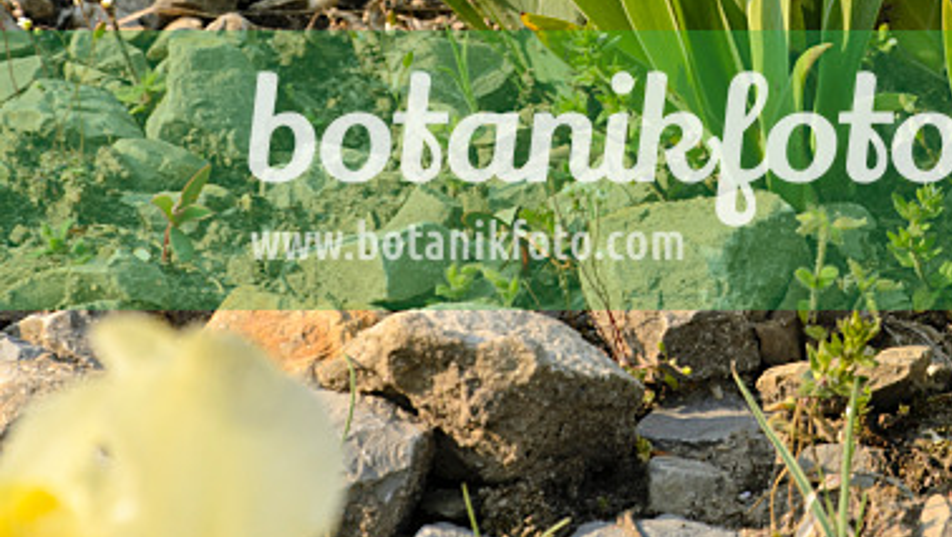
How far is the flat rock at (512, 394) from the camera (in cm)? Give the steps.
Edges: (346, 360), (644, 390)
Real size ~ 4.6 cm
Size in pixels = sqrt((644 - 346)**2 + (390 - 360)**2) = 300 px
Focal length ~ 9360 px
Distance = focal length * real size / size in pixels = 9360 * 4.6 / 300 = 143.5 cm
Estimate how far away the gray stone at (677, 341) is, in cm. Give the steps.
Edges: (616, 350), (759, 345)
Real size ~ 2.2 cm
Size in pixels = sqrt((759 - 616)**2 + (350 - 345)**2) = 143 px
Distance = focal length * real size / size in pixels = 9360 * 2.2 / 143 = 144.0 cm
